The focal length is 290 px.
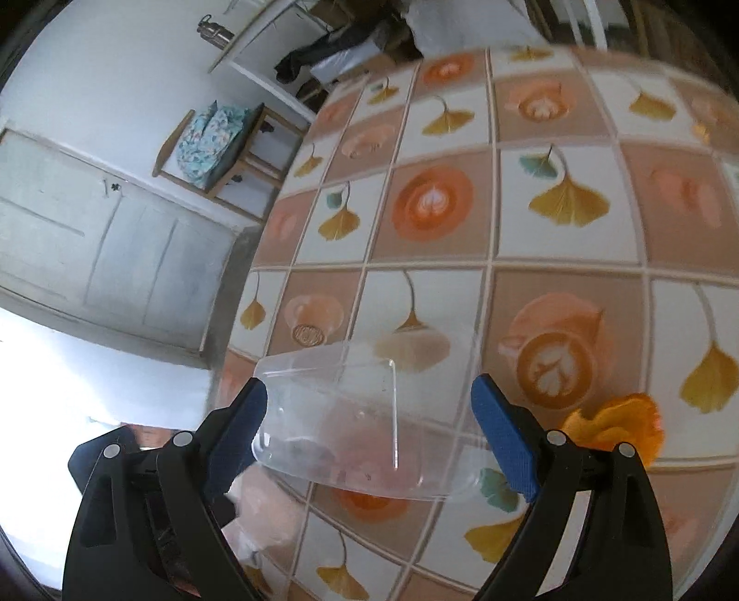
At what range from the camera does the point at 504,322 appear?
0.15 metres

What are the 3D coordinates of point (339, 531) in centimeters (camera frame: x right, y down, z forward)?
(-2.1, 17.1, 16.4)

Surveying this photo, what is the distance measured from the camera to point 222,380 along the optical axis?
0.31 m

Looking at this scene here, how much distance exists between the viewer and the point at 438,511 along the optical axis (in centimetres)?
13.2

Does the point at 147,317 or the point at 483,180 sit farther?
the point at 147,317

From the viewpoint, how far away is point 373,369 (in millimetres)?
192

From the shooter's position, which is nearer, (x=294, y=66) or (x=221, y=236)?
(x=294, y=66)

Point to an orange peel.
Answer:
(614,430)

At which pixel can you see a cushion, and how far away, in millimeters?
(213, 139), 1013 millimeters

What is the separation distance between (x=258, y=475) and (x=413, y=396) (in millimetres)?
190

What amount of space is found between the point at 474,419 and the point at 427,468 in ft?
0.14

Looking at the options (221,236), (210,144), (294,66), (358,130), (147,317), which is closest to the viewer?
(358,130)

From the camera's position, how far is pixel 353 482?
17.3 cm

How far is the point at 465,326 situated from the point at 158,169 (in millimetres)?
1432

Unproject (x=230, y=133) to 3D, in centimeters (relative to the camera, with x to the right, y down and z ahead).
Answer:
(-62.0, -77.8, 101.2)

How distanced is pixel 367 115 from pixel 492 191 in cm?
22.1

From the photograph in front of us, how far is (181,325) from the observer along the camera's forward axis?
147.1 centimetres

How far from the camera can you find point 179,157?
1.02m

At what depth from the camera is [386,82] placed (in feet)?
1.00
